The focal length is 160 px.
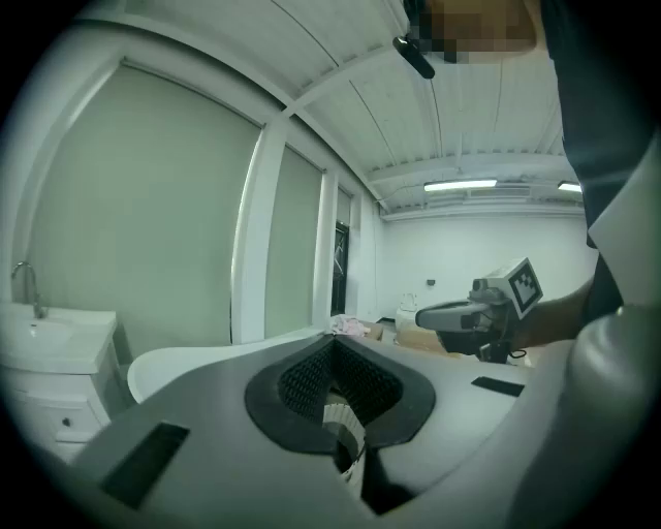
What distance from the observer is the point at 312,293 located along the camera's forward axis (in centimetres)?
199.4

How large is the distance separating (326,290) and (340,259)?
3.329ft

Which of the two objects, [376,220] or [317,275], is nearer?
[317,275]

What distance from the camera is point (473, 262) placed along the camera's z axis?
9.074 ft

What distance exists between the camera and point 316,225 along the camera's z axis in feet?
6.745

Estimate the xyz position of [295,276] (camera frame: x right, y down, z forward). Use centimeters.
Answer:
(-40.5, 17.6, 175.9)

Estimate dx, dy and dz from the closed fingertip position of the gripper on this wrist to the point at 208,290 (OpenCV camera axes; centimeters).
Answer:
(-95.8, 17.7, 90.6)

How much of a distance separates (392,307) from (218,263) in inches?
144.56

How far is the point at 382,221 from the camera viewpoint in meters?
3.824

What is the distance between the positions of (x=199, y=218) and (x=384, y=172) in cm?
269.8

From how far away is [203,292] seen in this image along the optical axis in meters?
0.988

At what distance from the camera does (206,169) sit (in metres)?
0.944

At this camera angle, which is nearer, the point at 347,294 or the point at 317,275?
the point at 317,275

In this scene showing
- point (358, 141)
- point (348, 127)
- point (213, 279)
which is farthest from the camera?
point (358, 141)

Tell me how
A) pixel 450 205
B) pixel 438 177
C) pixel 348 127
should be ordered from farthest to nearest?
pixel 450 205
pixel 438 177
pixel 348 127

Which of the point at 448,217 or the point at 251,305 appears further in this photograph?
the point at 448,217

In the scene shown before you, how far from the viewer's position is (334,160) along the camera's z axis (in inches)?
80.53

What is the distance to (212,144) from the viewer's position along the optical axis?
3.082 feet

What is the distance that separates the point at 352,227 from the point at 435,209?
6.442ft

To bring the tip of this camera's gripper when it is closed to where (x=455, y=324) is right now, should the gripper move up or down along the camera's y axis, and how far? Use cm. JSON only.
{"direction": "down", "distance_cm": 3.4}

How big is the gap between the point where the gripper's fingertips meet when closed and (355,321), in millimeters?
1550

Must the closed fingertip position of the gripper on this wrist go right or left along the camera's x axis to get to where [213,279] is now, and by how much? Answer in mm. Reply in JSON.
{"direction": "left", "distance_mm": 930}

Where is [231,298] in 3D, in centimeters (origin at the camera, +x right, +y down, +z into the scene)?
(-83.6, 31.3, 117.0)

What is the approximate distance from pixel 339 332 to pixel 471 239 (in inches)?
141.78

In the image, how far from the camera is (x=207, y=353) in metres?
0.789

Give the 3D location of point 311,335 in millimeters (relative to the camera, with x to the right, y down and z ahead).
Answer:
(-230, 859, 1699)

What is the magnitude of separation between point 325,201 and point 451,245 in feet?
9.990
